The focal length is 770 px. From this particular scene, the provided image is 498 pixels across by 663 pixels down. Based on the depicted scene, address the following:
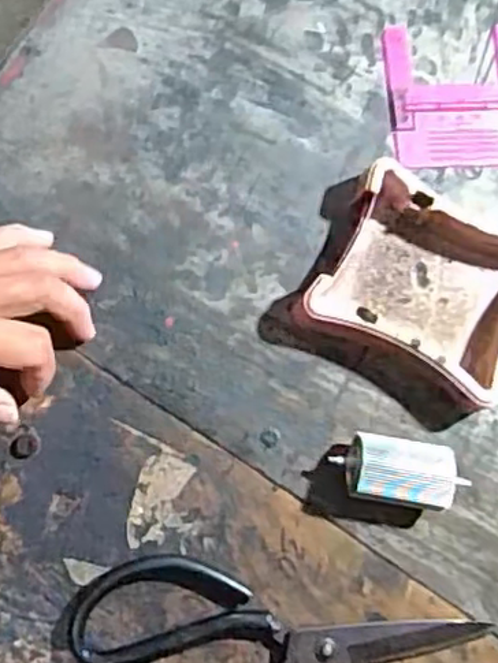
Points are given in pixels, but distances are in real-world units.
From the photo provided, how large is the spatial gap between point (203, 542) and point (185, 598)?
1.19 inches

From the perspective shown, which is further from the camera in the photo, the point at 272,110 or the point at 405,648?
the point at 272,110

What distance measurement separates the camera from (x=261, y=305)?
18.01 inches

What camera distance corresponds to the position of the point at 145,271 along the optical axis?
0.454 meters

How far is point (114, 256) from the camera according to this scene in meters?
0.453

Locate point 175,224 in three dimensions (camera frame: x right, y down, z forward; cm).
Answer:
(-4.4, -6.4, 46.0)

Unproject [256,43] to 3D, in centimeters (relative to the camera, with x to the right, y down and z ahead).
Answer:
(0.5, -18.5, 48.4)

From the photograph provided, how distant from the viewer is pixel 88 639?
41.8 centimetres

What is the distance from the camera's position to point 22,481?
42.9 centimetres

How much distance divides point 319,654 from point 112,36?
0.378 meters

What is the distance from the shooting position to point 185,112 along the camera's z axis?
0.471 m

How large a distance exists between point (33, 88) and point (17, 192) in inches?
2.68

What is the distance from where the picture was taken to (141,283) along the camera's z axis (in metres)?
0.452

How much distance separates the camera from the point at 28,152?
17.84 inches

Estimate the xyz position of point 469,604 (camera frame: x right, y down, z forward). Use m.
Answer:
(0.119, 0.147, 0.442)

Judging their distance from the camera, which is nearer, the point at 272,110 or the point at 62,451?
the point at 62,451

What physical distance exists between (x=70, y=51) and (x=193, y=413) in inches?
9.36

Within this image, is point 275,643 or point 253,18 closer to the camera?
point 275,643

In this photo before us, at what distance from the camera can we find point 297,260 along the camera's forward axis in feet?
1.521

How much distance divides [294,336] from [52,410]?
14.5 centimetres

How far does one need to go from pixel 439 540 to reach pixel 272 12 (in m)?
0.335
